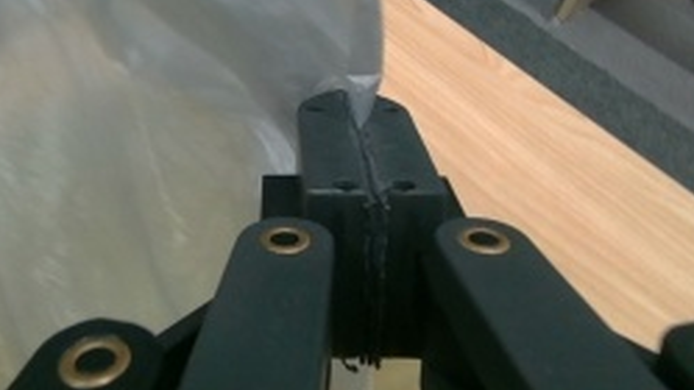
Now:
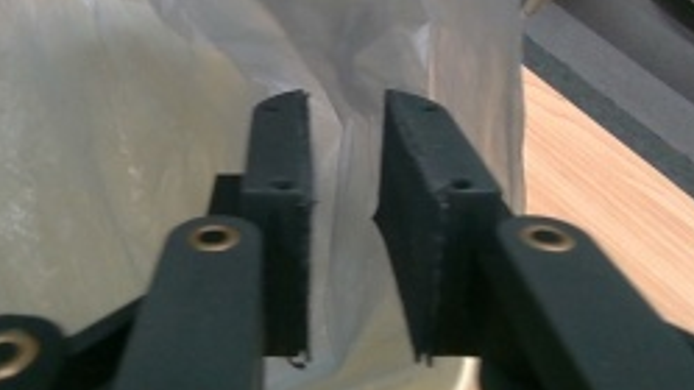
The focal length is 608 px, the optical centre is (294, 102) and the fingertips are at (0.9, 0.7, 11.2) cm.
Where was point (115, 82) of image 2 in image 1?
[151, 139]
